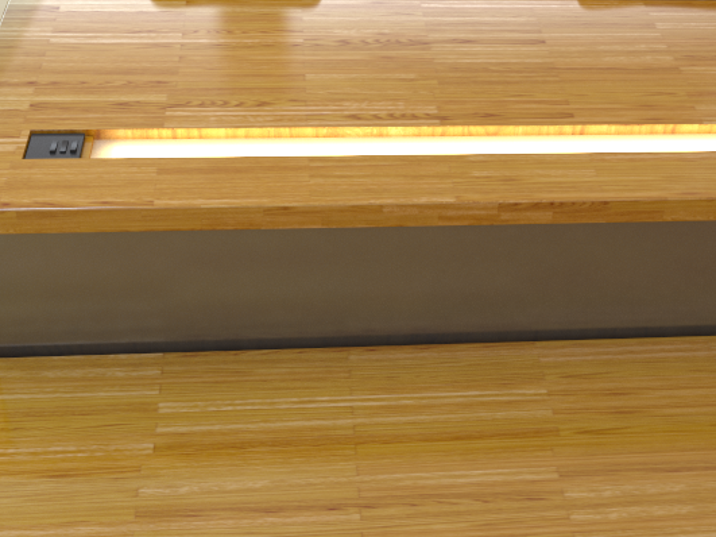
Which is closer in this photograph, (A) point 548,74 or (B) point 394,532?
(B) point 394,532

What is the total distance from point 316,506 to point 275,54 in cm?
93

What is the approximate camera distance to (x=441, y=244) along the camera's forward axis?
2.04 m

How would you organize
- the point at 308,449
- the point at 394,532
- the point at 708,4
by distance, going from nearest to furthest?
the point at 394,532, the point at 308,449, the point at 708,4

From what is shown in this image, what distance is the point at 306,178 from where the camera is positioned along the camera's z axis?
2.02 meters

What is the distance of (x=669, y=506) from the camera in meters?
1.87

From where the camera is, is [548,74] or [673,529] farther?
[548,74]

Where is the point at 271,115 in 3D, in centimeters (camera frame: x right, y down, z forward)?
(-16, -28, 218)

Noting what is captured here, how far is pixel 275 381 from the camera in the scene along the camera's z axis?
209 centimetres

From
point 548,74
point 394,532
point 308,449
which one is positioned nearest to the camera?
point 394,532

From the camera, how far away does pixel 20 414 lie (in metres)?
2.02

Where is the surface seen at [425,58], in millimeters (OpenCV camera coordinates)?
(134, -416, 2358)

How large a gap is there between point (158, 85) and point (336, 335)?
0.58 m

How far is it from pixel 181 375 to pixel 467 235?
0.55 metres

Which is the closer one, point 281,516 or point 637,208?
point 281,516

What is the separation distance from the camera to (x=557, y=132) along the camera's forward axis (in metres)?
2.18

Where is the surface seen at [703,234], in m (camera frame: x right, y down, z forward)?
(0.60, -0.06, 2.06)

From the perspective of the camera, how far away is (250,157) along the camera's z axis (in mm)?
2067

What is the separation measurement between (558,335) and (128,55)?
0.98 meters

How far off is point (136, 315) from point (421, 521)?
2.05ft

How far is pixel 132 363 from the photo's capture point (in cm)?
211

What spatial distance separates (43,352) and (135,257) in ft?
0.89

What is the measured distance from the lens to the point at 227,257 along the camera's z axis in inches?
80.0
